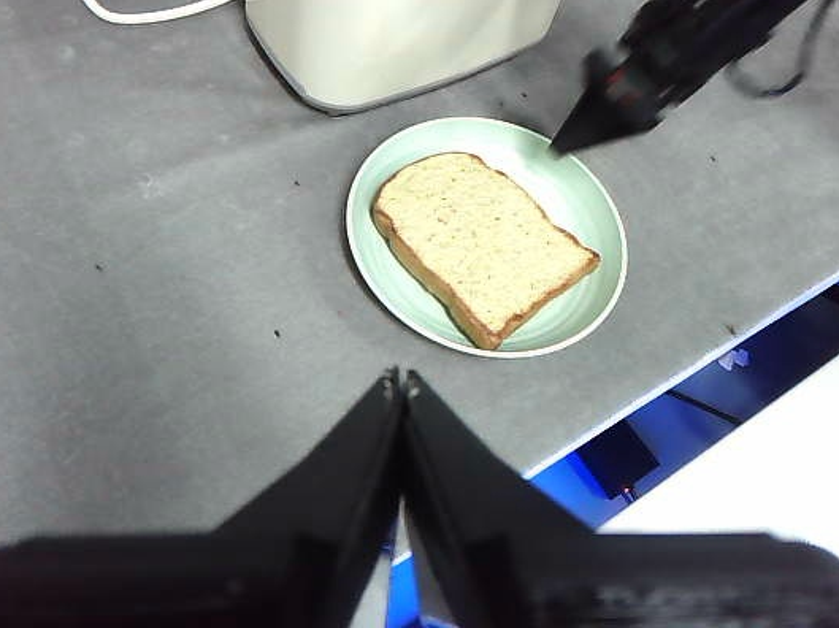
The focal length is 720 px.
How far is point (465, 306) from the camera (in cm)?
46.4
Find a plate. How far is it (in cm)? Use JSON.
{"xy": [559, 183], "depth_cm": 54.8}
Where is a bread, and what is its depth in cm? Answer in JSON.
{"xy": [457, 222], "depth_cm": 50.1}
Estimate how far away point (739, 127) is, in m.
0.624
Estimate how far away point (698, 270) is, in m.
0.538
